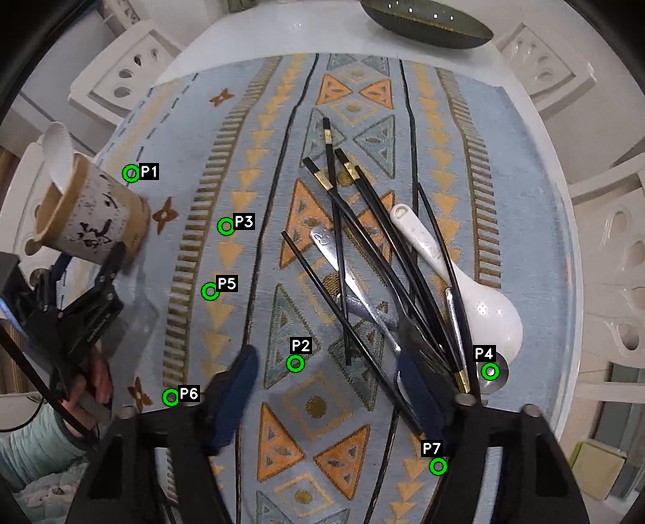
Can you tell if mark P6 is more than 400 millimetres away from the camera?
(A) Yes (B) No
B
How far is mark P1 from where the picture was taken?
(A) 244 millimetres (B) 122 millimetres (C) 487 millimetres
A
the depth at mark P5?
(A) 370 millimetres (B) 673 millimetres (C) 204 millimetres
C
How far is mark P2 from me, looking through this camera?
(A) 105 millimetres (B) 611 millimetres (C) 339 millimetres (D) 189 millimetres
D
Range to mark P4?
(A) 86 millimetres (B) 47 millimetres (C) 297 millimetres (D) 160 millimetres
D
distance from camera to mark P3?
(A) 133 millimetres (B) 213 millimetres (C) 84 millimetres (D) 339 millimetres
B
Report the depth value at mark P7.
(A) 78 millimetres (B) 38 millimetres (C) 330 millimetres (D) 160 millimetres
D
